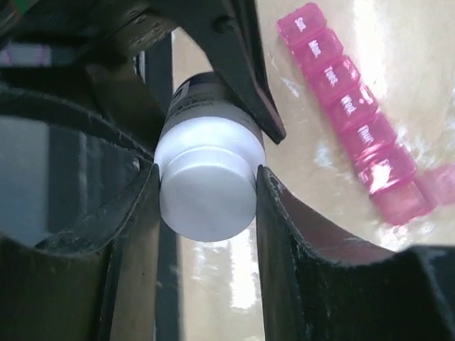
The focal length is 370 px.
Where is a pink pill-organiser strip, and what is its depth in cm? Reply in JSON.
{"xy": [404, 195], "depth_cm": 28.1}
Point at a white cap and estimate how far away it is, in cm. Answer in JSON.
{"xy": [208, 198], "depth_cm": 14.0}
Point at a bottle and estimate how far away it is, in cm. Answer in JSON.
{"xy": [208, 157], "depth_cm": 13.8}
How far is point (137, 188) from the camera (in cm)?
11.5
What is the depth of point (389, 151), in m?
0.29
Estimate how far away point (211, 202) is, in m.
0.14
